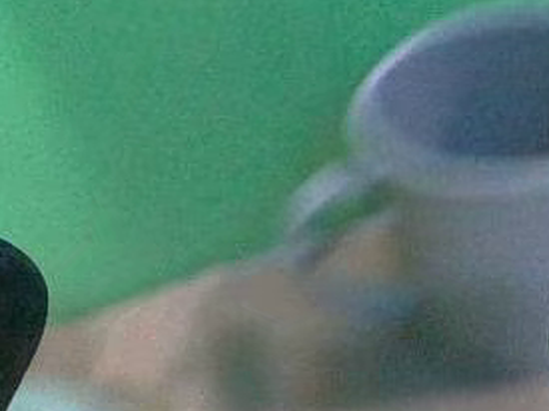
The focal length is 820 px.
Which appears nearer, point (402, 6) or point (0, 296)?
point (0, 296)

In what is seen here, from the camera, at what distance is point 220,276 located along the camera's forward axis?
0.312 metres

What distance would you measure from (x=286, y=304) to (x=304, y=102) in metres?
0.075

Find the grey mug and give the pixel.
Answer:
[522,154]

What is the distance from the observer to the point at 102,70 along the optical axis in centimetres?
25.2

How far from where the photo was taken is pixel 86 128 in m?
0.263

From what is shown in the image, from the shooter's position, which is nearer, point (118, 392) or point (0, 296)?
point (0, 296)

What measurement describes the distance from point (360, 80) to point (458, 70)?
32mm

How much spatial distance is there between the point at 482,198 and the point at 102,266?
151mm

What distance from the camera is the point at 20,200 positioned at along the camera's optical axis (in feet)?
0.896

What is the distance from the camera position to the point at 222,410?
0.272 metres

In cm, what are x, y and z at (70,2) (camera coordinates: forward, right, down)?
(23.8, -6.0, -6.0)

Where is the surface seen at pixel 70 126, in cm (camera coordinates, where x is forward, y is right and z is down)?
(26.1, -6.6, -2.5)

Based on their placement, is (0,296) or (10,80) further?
(10,80)

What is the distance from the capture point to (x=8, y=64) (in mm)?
245

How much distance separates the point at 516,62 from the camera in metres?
0.253

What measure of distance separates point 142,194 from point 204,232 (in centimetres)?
2.9

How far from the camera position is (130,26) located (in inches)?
9.68
